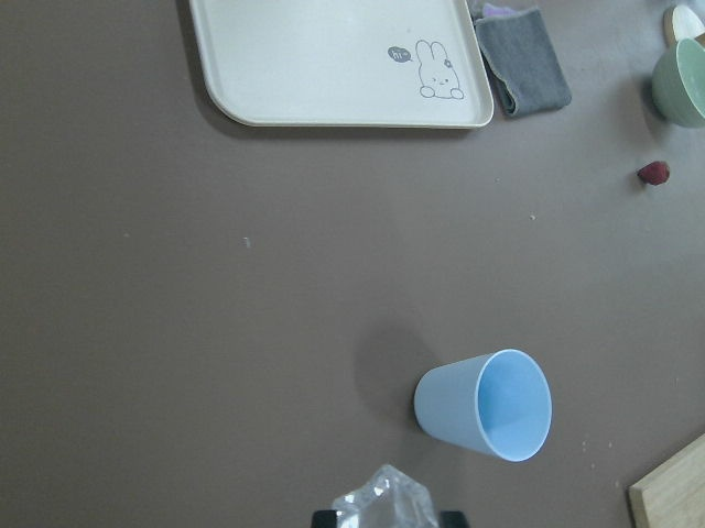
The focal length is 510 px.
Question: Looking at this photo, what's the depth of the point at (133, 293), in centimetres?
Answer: around 32.5 cm

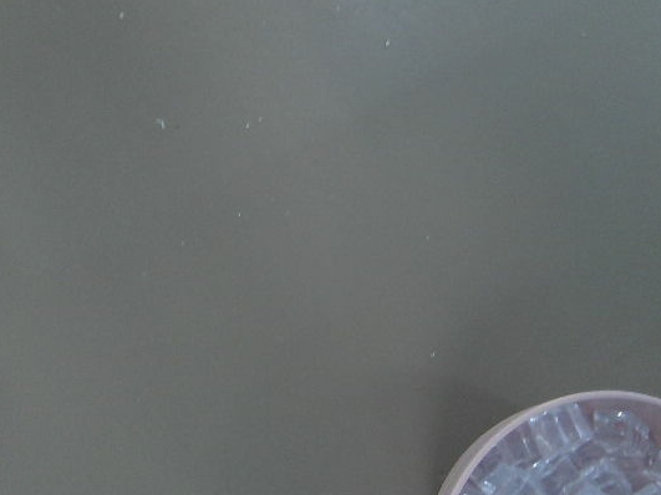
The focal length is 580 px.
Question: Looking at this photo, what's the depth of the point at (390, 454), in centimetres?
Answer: around 37.7 cm

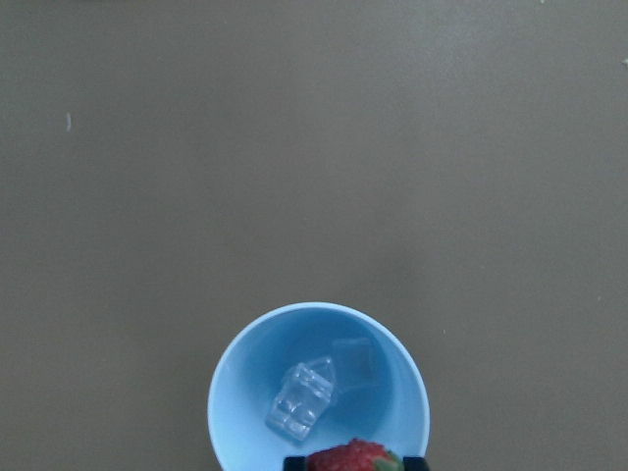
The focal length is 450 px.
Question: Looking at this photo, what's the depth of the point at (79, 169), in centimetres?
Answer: around 26.8 cm

